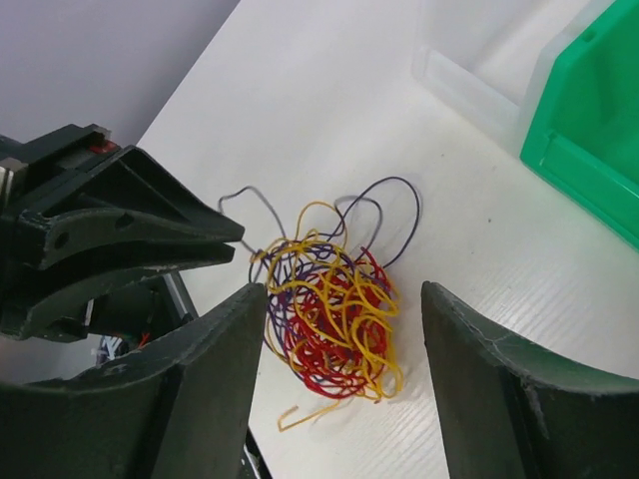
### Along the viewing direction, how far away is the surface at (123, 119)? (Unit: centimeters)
Approximately 66.9 centimeters.

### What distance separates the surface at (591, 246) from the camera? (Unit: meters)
It's roughly 0.244 meters from the lens.

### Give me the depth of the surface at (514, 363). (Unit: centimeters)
Roughly 7.6 centimeters.

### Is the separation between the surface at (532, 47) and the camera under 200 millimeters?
no

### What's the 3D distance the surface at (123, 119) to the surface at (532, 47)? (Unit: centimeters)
58.1 centimeters or so.

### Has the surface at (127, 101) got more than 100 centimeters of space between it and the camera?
no

